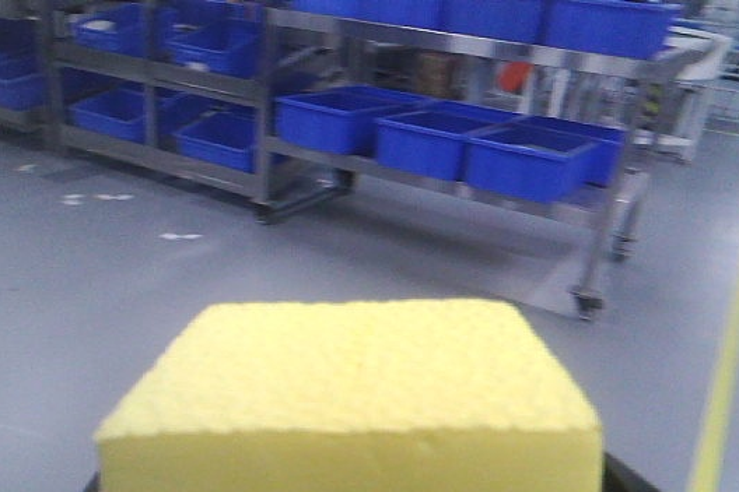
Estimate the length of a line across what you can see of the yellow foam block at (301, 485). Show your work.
True size ≈ 5.7 cm
Opposite edges: (100, 485), (601, 485)
Size in pixels = 601 − 100 = 501 px
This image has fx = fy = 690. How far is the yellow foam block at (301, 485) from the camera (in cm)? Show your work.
Distance from the camera = focal length × true size / size in pixels = 690 × 5.7 / 501 = 7.9 cm
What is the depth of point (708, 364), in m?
2.155
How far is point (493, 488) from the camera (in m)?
0.077
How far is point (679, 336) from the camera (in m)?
2.313
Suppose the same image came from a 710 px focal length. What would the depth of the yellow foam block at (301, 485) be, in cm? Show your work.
Distance from the camera = focal length × true size / size in pixels = 710 × 5.7 / 501 = 8.1 cm
